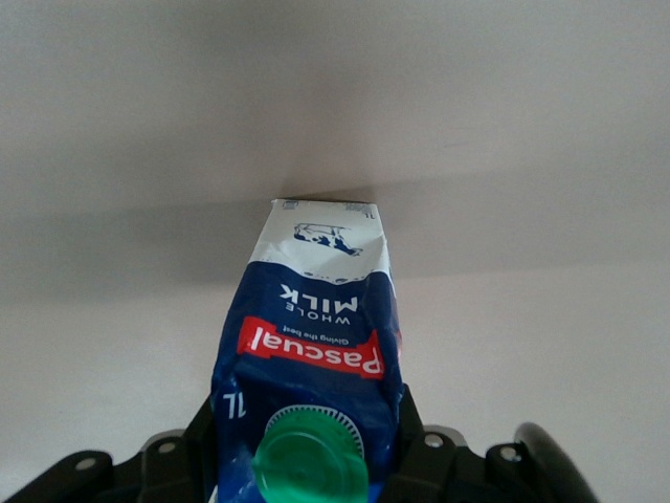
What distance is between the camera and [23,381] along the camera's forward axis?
42.3 cm

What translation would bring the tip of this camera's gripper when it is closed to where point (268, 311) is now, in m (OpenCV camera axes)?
(-0.017, -0.036, 0.002)

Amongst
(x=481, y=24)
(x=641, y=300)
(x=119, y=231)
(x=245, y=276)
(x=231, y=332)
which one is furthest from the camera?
(x=641, y=300)

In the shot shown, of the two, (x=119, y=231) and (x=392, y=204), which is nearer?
(x=392, y=204)

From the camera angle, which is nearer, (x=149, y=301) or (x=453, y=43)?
(x=453, y=43)

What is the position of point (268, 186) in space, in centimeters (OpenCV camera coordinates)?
(-4.8, -4.7, 28.3)

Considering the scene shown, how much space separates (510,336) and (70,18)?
393 mm

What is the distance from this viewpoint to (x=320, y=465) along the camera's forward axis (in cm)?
12.1

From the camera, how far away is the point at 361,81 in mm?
241

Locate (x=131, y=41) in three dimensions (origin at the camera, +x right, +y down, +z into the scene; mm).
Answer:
(-119, -123, 232)

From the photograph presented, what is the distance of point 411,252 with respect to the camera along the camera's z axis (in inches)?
12.28

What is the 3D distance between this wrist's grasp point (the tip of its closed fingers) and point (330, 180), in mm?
159

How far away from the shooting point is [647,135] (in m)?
0.254

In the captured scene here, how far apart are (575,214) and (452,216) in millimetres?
87

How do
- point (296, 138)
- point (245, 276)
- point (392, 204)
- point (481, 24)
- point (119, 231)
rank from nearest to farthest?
1. point (245, 276)
2. point (481, 24)
3. point (296, 138)
4. point (392, 204)
5. point (119, 231)

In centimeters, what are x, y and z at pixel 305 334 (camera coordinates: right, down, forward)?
(-1.3, 3.2, 15.7)

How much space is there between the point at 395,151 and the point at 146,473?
0.222m

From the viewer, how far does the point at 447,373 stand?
394 millimetres

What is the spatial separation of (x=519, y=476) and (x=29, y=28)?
1.034ft

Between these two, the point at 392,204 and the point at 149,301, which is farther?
the point at 149,301

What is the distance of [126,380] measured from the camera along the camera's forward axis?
0.415m

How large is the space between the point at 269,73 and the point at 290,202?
84mm

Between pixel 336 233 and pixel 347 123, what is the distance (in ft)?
0.232

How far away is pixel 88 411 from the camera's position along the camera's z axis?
45.1 centimetres

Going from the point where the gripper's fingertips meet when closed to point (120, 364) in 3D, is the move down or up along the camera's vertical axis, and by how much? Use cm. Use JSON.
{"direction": "down", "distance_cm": 5.1}

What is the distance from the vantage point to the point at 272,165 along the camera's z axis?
27.4 centimetres

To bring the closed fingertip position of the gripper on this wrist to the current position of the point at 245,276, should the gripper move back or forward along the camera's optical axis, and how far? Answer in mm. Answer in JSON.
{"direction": "forward", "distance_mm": 29}
